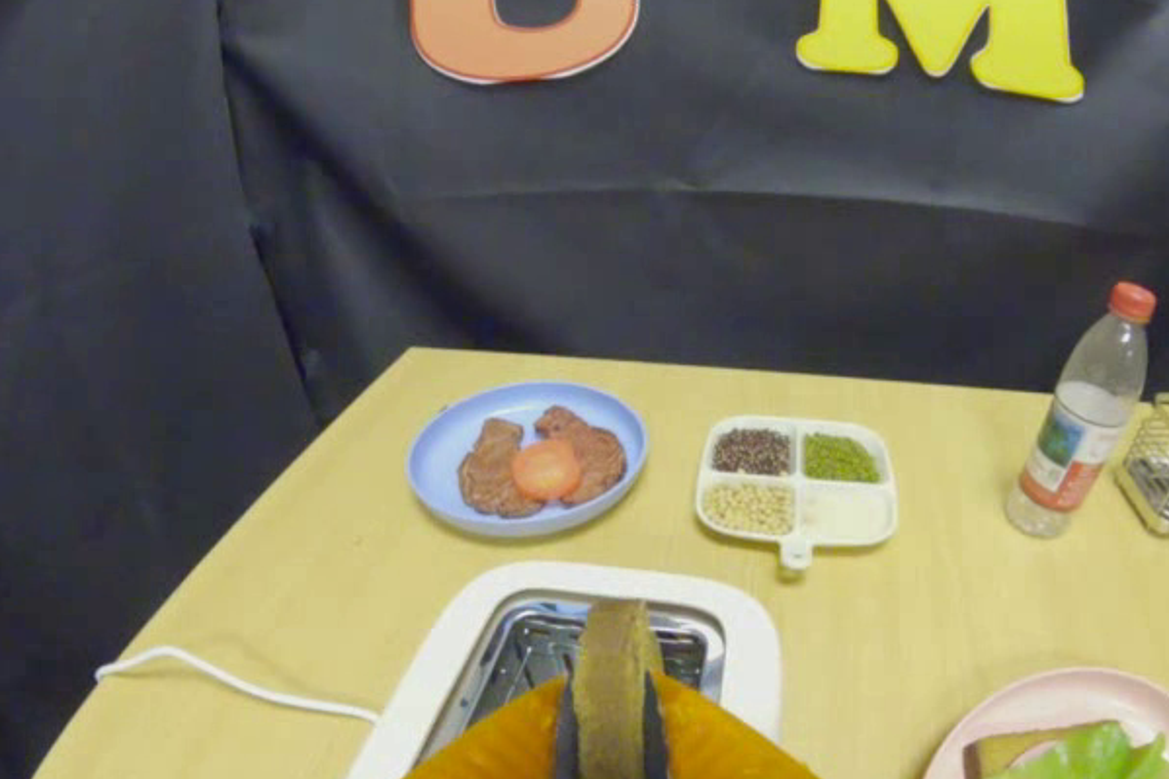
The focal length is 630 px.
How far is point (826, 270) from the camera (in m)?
0.715
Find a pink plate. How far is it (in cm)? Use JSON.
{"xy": [1082, 694], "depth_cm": 26.9}
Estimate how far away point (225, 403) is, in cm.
67.9
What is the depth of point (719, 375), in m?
0.679
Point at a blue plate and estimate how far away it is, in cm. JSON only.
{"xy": [518, 401], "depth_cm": 57.2}
